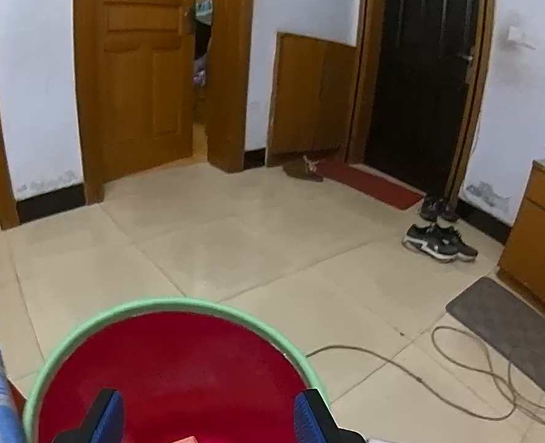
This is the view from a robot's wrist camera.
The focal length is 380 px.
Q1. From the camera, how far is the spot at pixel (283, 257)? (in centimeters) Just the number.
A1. 146.2

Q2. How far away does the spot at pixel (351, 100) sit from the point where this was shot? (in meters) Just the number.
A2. 2.625

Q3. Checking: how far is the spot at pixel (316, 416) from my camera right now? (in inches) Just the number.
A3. 3.7

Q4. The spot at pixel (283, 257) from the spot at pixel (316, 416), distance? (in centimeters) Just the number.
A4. 137.0

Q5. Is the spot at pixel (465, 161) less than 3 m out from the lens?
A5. Yes.

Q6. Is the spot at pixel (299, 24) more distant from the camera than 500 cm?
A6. No.

